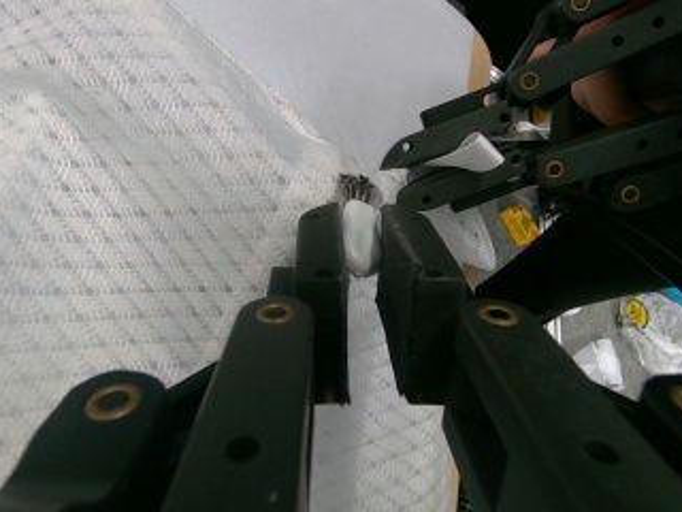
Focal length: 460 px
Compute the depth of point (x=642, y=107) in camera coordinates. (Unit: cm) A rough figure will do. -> 16 cm
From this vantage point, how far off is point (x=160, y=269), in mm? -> 126 mm
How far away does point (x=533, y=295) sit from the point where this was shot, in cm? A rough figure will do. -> 38 cm
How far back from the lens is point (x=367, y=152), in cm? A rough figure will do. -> 20 cm
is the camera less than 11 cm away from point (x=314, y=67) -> no
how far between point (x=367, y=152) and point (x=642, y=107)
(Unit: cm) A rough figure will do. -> 10 cm
